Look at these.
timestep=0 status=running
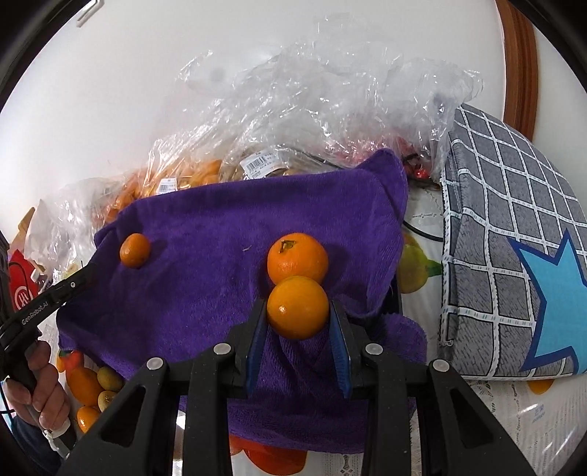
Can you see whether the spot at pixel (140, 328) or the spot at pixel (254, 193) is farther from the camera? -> the spot at pixel (254, 193)
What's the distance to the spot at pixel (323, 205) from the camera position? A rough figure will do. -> approx. 21cm
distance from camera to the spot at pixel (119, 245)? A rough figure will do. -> approx. 24cm
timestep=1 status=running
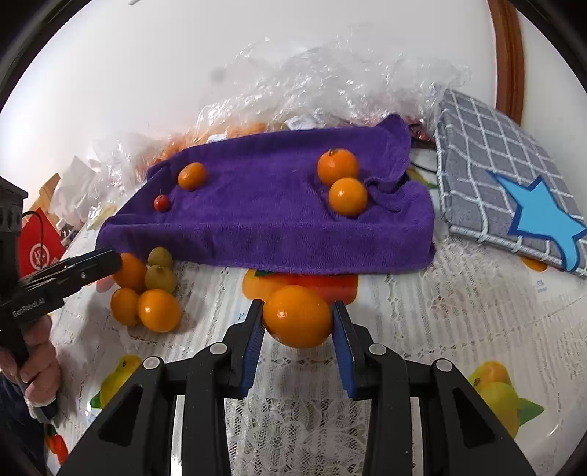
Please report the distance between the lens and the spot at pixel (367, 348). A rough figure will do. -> approx. 8cm
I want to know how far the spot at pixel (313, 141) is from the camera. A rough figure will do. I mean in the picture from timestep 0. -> approx. 24cm
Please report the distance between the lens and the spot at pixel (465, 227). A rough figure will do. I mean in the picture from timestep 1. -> approx. 14cm
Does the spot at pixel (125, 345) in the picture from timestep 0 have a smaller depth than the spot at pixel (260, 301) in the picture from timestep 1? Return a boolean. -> false
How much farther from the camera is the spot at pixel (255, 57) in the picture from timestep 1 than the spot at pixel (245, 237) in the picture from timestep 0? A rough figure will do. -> 10cm
